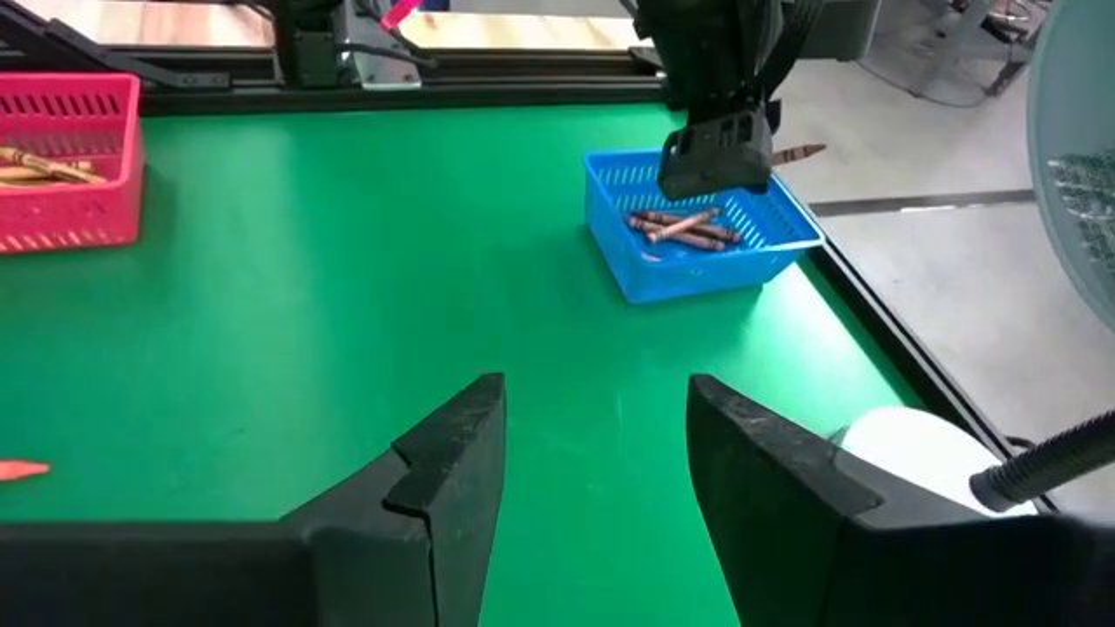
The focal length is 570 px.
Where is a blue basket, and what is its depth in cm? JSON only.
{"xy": [664, 270], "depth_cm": 36.6}
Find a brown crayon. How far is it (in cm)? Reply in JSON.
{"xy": [715, 232], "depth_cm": 45.7}
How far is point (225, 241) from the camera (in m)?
0.370
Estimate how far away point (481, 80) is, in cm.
52.4
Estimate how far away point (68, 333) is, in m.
0.309
